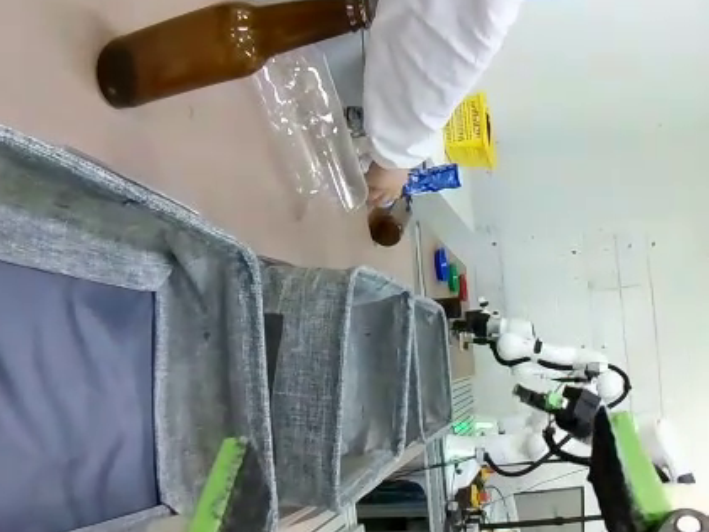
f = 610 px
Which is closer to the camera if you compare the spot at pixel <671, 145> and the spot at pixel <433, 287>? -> spot at pixel <433, 287>
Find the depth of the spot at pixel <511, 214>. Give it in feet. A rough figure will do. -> 12
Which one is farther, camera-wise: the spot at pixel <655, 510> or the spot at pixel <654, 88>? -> spot at pixel <654, 88>
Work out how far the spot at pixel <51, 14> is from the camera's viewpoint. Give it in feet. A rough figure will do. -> 1
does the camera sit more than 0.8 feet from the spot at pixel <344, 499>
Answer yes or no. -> Yes.
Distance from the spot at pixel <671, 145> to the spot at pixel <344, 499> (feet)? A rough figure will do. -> 12
